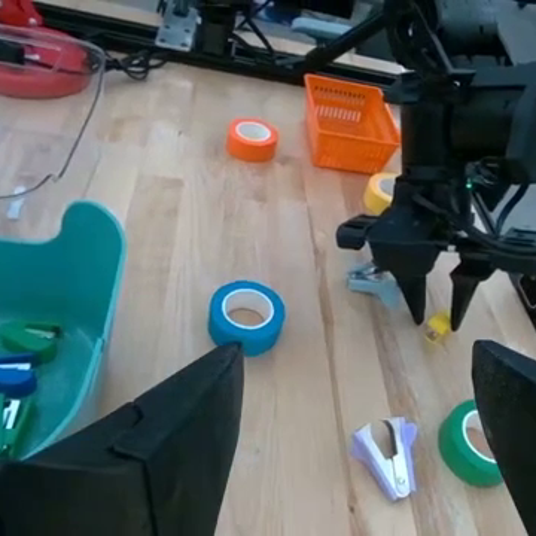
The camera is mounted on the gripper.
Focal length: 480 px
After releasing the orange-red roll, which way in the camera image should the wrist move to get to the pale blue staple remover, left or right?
right

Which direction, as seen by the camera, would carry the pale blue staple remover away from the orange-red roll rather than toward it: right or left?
right

